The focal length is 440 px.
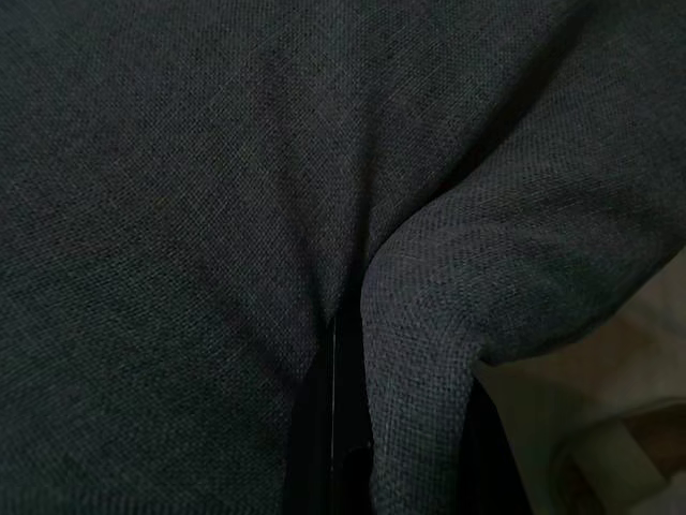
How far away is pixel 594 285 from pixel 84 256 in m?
0.10

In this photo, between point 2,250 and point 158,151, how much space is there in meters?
0.03

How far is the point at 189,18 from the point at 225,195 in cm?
4.1

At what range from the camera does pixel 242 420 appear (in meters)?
0.08

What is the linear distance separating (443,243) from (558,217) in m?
0.03

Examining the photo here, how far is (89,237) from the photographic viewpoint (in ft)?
0.26

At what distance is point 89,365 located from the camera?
7.3 cm

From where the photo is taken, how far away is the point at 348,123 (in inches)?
3.67

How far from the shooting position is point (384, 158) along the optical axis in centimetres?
9.4

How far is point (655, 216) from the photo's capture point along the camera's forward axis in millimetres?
96

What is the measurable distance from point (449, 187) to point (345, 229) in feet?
0.08

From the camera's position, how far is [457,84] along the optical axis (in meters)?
0.10

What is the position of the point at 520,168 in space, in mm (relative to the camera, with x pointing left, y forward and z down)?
(-37, 90, -17)

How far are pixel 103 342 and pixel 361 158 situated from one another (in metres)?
0.06

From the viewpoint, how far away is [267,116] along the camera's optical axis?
0.09 metres

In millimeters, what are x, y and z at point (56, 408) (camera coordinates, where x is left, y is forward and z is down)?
(47, 70, 25)

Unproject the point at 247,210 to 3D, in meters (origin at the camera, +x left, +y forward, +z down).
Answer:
(0.019, 0.088, -0.008)

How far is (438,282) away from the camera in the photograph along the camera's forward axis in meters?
0.07
